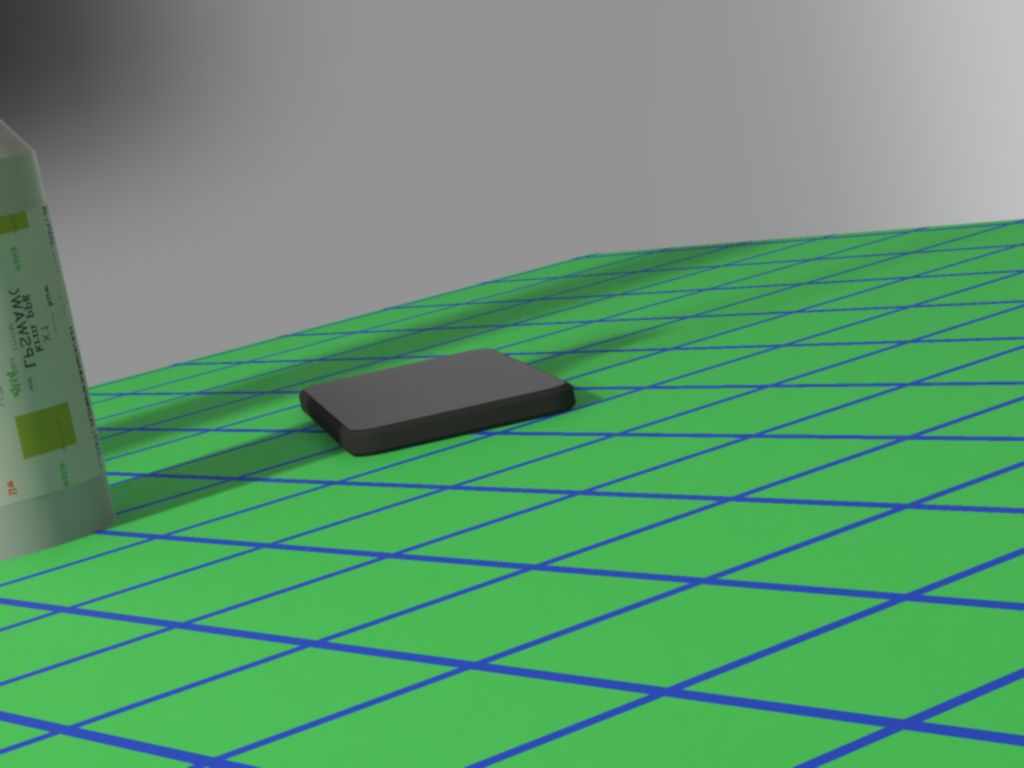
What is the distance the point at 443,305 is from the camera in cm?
121.8

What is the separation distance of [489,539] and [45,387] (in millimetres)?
177

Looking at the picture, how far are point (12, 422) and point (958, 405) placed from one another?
260mm

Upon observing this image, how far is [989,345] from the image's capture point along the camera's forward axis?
2.525ft

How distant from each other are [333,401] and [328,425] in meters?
0.035

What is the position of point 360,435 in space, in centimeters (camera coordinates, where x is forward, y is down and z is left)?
(79.4, 1.5, 4.5)

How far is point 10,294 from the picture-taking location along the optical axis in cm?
73.7

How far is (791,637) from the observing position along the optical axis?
18.67 inches

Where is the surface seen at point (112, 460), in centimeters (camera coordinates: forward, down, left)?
(90.5, 2.6, 13.7)

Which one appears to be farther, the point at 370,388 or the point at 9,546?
the point at 370,388

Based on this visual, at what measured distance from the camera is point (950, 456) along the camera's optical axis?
61.3 centimetres

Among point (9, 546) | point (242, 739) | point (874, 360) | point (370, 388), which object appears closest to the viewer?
point (242, 739)

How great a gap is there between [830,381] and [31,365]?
0.227 metres

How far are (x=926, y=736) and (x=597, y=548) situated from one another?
19.6 centimetres

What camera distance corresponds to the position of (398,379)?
2.959ft

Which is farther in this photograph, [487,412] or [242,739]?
[487,412]

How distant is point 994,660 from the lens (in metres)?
0.432

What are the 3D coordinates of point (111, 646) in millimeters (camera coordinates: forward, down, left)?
(588, 58, 89)

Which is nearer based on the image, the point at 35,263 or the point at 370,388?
the point at 35,263

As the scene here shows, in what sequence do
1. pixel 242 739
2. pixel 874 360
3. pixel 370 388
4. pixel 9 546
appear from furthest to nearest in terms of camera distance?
pixel 370 388
pixel 874 360
pixel 9 546
pixel 242 739

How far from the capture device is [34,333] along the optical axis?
29.21 inches

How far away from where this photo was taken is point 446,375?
34.90 inches

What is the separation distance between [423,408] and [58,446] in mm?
123
